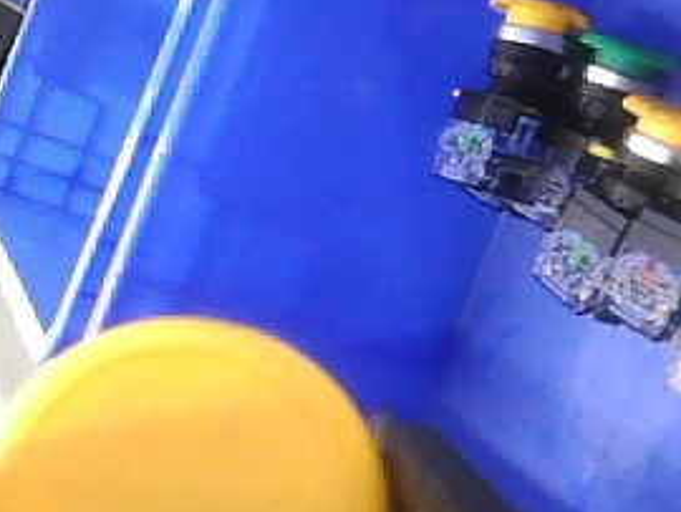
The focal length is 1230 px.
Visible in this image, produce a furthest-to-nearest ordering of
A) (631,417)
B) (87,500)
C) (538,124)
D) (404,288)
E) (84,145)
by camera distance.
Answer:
(84,145), (404,288), (538,124), (631,417), (87,500)

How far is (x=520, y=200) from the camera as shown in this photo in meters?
0.494

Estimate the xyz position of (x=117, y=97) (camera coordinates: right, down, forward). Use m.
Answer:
(-0.170, -0.122, 0.931)

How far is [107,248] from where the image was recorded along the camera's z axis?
0.558 meters

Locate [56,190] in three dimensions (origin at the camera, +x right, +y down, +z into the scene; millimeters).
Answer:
(-218, -50, 935)

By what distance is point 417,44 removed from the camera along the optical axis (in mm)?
529

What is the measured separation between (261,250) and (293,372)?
1.378ft

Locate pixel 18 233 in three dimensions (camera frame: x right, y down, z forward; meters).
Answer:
(-0.211, -0.014, 0.796)

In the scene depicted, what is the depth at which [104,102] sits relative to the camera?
929 mm

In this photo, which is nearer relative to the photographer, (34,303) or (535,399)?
(535,399)

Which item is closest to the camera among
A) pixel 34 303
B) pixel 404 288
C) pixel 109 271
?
pixel 109 271

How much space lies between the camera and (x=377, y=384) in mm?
559

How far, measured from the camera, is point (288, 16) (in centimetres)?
50.5

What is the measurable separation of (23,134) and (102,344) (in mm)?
850

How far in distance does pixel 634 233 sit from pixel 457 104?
9.4 cm

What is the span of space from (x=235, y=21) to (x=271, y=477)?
0.415 m

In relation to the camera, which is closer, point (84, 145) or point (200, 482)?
point (200, 482)

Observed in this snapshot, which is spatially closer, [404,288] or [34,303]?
[404,288]

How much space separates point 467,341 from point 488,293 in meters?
0.023

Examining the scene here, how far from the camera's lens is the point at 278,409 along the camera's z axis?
10.2 centimetres

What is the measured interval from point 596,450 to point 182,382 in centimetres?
38.0

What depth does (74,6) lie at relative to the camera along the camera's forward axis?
2.955 ft

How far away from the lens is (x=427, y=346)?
1.851 feet
